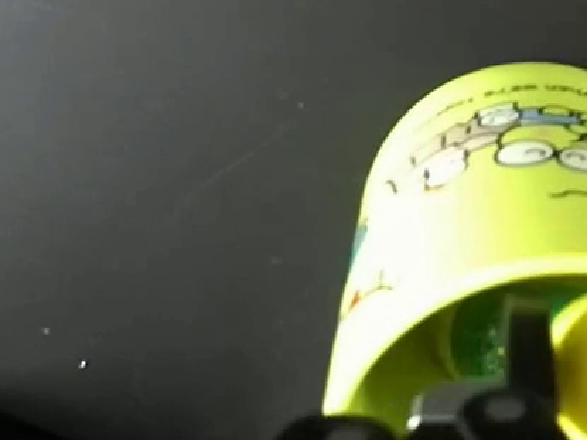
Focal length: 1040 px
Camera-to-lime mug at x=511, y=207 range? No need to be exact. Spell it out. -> Seventeen centimetres.
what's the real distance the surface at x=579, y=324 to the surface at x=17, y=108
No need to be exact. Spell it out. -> Sixteen centimetres.
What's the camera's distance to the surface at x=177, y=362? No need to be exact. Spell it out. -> Twenty-nine centimetres.
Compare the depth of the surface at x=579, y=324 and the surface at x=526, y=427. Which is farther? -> The surface at x=579, y=324.
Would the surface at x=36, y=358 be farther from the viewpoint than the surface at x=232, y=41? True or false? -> True.
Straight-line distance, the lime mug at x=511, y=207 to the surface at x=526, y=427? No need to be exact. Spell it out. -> Six centimetres.
